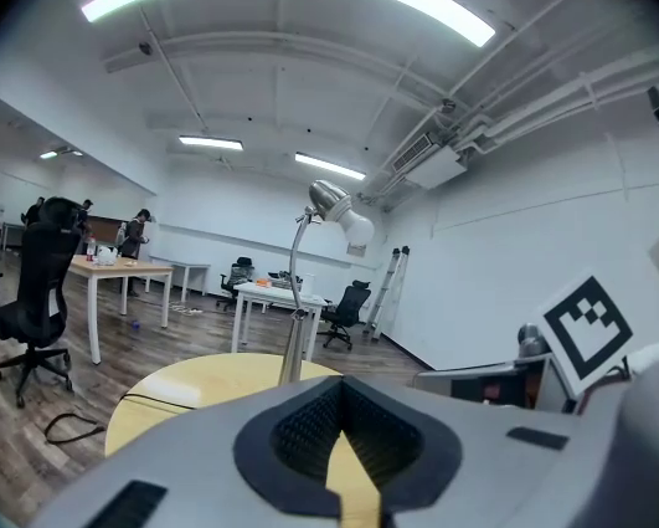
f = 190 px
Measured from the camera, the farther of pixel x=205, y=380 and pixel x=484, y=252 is pixel x=484, y=252.
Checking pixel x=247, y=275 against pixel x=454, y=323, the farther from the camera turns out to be pixel x=247, y=275.
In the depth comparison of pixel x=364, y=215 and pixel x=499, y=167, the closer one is pixel x=499, y=167.
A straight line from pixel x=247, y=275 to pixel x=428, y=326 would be 3.61 m long.
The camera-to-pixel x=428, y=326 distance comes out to 2.48 m.
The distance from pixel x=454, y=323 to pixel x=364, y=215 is 3.29 m.
